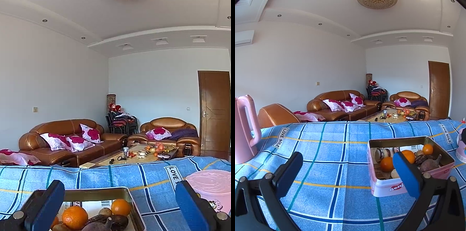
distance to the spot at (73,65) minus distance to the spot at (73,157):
1.47 m
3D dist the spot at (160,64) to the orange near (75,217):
4.55 m
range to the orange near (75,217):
0.22 m
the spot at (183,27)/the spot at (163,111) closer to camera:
the spot at (183,27)
